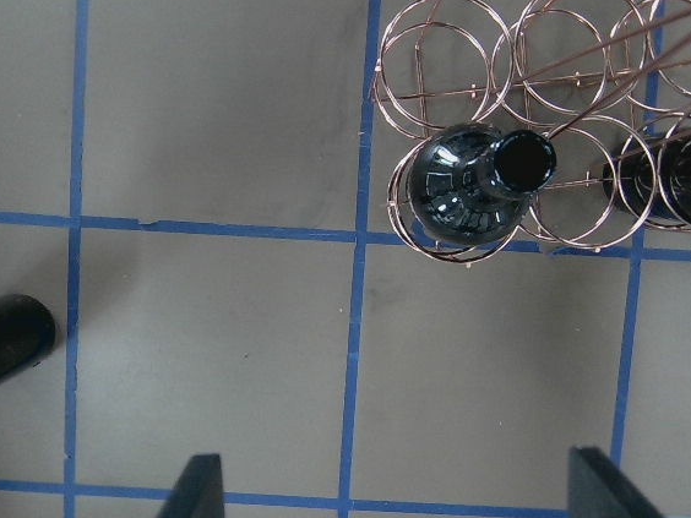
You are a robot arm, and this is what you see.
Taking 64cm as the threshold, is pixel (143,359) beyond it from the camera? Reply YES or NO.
NO.

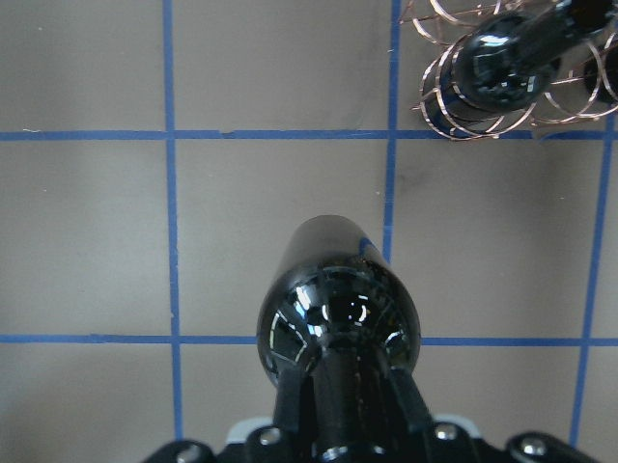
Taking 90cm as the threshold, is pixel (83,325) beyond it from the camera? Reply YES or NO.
NO.

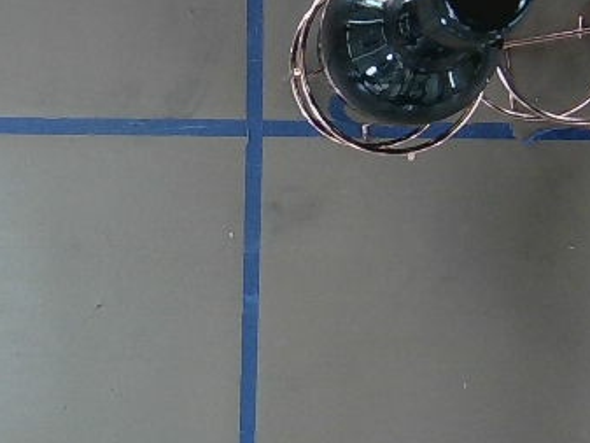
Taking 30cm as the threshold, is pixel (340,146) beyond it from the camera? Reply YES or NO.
YES.

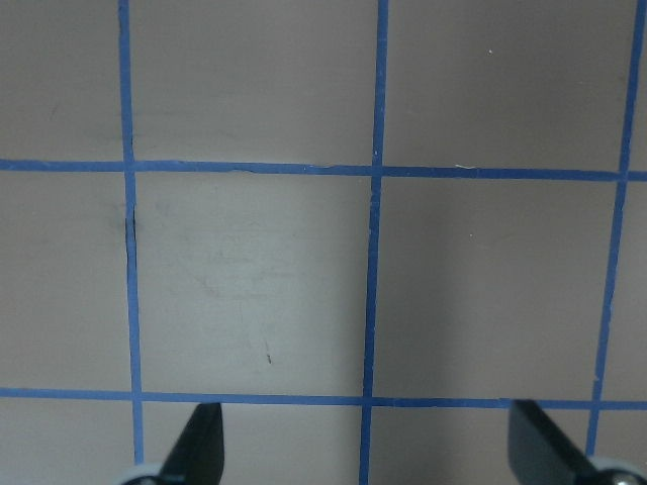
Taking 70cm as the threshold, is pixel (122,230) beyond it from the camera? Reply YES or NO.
NO.

